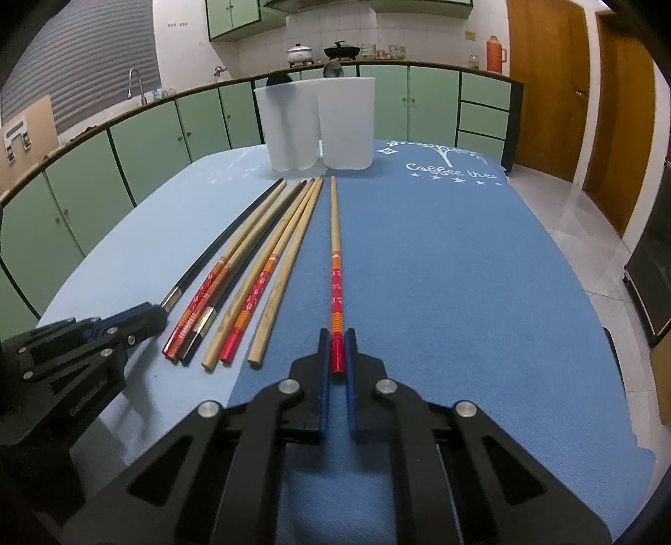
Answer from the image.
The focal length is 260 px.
what depth is the wooden chopstick at column 335, row 234 at
A rough figure will do. Tell me briefly.
=> 8 inches from the camera.
what depth is pixel column 297, row 125 at
A rough figure will do. Tell me briefly.
=> 11 inches from the camera.
what depth is pixel column 271, row 112 at
A rough figure will do. Tell me briefly.
=> 11 inches from the camera.
what depth is pixel column 318, row 371 at
A rough figure will do. Tell me briefly.
=> 4 inches from the camera.
what depth is pixel column 412, row 398 at
A rough figure will do. Tell me briefly.
=> 3 inches from the camera.
what depth is pixel column 272, row 65 at
A rough figure will do. Tell me briefly.
=> 76 inches from the camera.
distance from camera to pixel column 217, row 203? A rough figure will do. Tell me briefly.
=> Pixel column 217, row 203 sits about 11 inches away.
